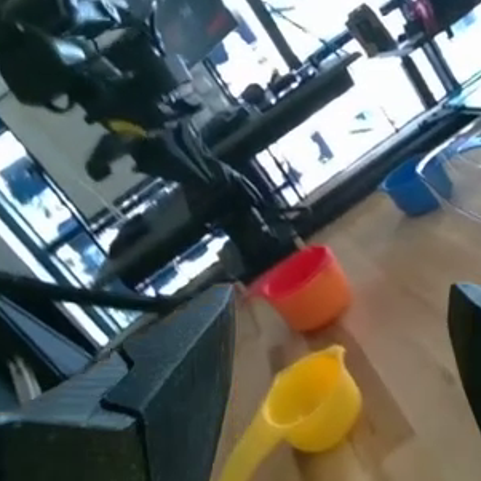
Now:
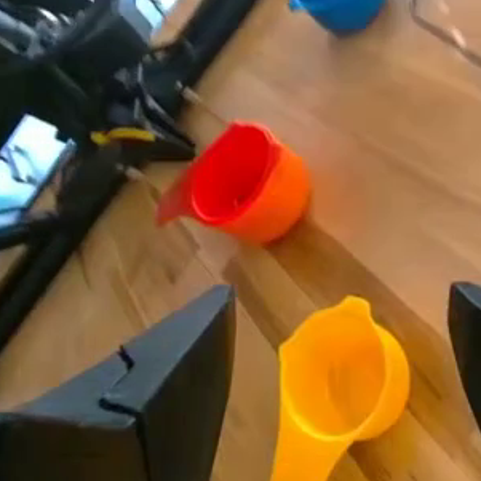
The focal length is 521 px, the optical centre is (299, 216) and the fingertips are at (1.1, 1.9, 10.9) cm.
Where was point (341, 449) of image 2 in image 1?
[286, 431]
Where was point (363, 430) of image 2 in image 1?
[306, 423]
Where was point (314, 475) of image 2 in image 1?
[261, 448]
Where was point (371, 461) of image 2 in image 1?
[310, 470]
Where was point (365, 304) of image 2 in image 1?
[341, 350]
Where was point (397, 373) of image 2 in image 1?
[345, 396]
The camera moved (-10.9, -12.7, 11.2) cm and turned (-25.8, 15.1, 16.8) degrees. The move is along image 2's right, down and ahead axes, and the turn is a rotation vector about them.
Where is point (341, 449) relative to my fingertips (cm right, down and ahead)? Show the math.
Same point in image 1: (286, 431)
Lens distortion: small
With the camera's turn undone = (286, 431) rotated by (25.8, -15.1, -16.8) degrees = (178, 205)
Disparity in y = 205 − 449 = -244 px
Pixels from centre = 205 − 216 = -11 px
Depth = (focal length × move down − pixels from centre × move ahead) ÷ disparity = (521 × (-12.7) − (-11) × 11.2) ÷ (-244) = (-6616.7 − (-123.2)) ÷ (-244) = -6493.5 ÷ (-244) = 26.6 cm
Right of the camera = (x − centre x) × depth ÷ focal length = (341 − 299) × 26.6 ÷ 521 = 2.1 cm
Down from the camera = (y − centre y) × depth ÷ focal length = (449 − 216) × 26.6 ÷ 521 = 11.9 cm
Offset = (right, down, depth) − fingertips = (2.1, 11.9, 26.6) − (1.1, 1.9, 10.9) = (1.0, 10.0, 15.7) cm
If I closed now, would that point be between the fingertips? no
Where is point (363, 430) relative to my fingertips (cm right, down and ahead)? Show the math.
Same point in image 1: (306, 423)
Lens distortion: small
With the camera's turn undone = (306, 423) rotated by (25.8, -15.1, -16.8) degrees = (194, 192)
Disparity in y = 192 − 430 = -238 px
Pixels from centre = 192 − 216 = -24 px
Depth = (focal length × move down − pixels from centre × move ahead) ÷ disparity = (521 × (-12.7) − (-24) × 11.2) ÷ (-238) = (-6616.7 − (-268.8)) ÷ (-238) = -6347.9 ÷ (-238) = 26.7 cm
Right of the camera = (x − centre x) × depth ÷ focal length = (363 − 299) × 26.7 ÷ 521 = 3.3 cm
Down from the camera = (y − centre y) × depth ÷ focal length = (430 − 216) × 26.7 ÷ 521 = 11.0 cm
Offset = (right, down, depth) − fingertips = (3.3, 11.0, 26.7) − (1.1, 1.9, 10.9) = (2.2, 9.1, 15.8) cm
If I closed now, would that point be between the fingertips? no
